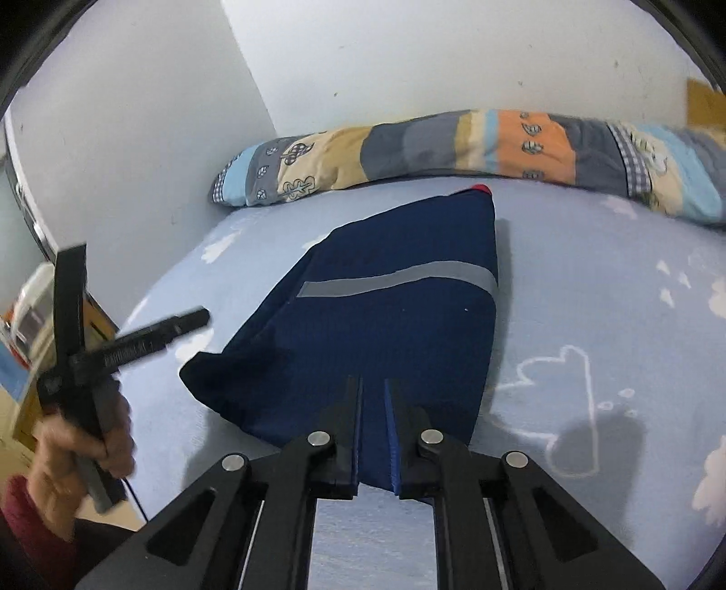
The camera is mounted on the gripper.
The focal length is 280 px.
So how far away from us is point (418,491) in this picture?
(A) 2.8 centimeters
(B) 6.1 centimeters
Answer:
(B) 6.1 centimeters
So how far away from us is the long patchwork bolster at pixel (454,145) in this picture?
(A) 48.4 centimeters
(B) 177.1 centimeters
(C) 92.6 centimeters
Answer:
(A) 48.4 centimeters
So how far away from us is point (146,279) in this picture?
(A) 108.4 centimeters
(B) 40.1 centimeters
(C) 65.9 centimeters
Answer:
(C) 65.9 centimeters
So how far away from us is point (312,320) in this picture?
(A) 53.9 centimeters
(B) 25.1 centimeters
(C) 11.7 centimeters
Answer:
(B) 25.1 centimeters
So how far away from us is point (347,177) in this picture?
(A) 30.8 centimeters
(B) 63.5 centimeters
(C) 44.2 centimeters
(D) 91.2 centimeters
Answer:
(B) 63.5 centimeters
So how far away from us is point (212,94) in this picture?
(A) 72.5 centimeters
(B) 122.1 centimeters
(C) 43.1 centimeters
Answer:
(A) 72.5 centimeters
